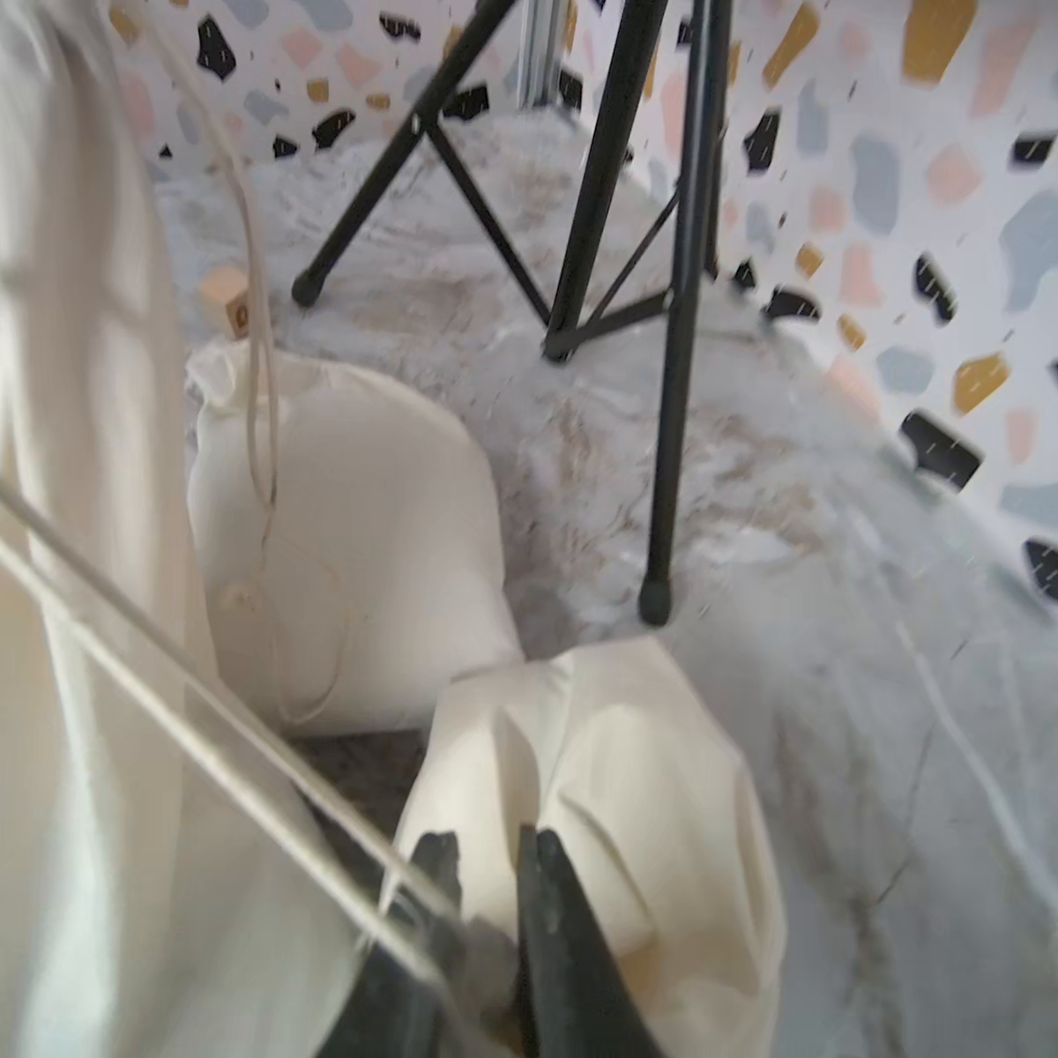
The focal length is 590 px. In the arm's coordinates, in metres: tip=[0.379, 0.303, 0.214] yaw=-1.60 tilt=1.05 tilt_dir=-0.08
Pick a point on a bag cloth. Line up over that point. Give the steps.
Bag cloth: at (22, 890)
Where the gripper would land: (457, 918)
Error right in the picture: about -0.098 m
Error up in the picture: about -0.001 m
Picture right, in the arm's axes = (cos(yaw), sin(yaw)) = (cos(-1.60), sin(-1.60)) = (-0.029, -1.000)
Picture up, in the arm's axes = (-sin(yaw), cos(yaw)) = (1.000, -0.029)
Move = error right * picture right + error up * picture up = -0.098 * (-0.029, -1.000) + (-0.001) * (1.000, -0.029) = (0.002, 0.098) m
Target = tip + move = (0.379, 0.303) + (0.002, 0.098) = (0.381, 0.401) m
Length of the move = sqrt(0.002^2 + 0.098^2) = 0.098 m
Lined up to begin with (within 0.02 m)? 0.098 >= 0.02, so no
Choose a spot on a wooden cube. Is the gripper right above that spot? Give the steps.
Wooden cube: at (227, 284)
Where the gripper would land: (457, 918)
Error right in the picture: about -0.168 m
Error up in the picture: about 0.333 m
Picture right, in the arm's axes = (cos(yaw), sin(yaw)) = (cos(-1.60), sin(-1.60)) = (-0.029, -1.000)
Picture up, in the arm's axes = (-sin(yaw), cos(yaw)) = (1.000, -0.029)
Move = error right * picture right + error up * picture up = -0.168 * (-0.029, -1.000) + 0.333 * (1.000, -0.029) = (0.338, 0.158) m
Target = tip + move = (0.379, 0.303) + (0.338, 0.158) = (0.717, 0.461) m
Length of the move = sqrt(0.338^2 + 0.158^2) = 0.373 m
Lined up (within 0.02 m)? 0.373 >= 0.02, so no
